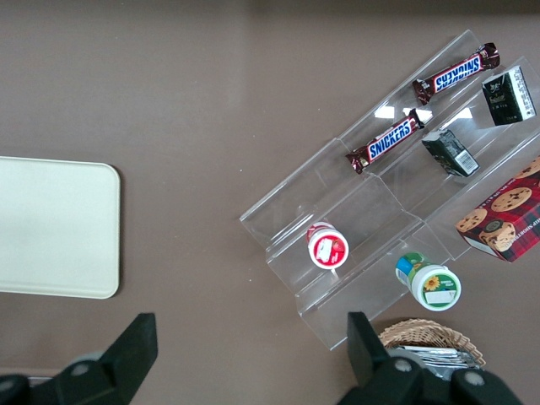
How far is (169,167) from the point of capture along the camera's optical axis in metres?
0.61

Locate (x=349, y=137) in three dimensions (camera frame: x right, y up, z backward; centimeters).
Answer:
(13.0, 11.0, -58.5)

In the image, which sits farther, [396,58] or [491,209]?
[396,58]

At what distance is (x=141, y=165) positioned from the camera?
0.61m

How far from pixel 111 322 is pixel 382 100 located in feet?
2.14

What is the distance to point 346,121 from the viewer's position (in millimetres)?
588

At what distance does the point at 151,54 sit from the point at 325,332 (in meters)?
0.55

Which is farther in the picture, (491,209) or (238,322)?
(238,322)

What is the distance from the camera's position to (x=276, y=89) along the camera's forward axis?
585mm

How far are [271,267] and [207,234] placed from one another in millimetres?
132

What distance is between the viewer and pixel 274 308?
633 millimetres

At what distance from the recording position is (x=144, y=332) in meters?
0.13

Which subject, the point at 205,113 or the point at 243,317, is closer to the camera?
the point at 205,113

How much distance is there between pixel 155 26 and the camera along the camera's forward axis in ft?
1.91

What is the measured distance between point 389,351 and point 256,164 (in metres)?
0.40

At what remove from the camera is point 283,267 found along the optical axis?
1.961 ft

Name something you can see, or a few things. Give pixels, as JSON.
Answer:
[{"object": "tray", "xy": [51, 228]}]

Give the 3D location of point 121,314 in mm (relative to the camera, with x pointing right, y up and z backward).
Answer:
(-296, -221, -651)
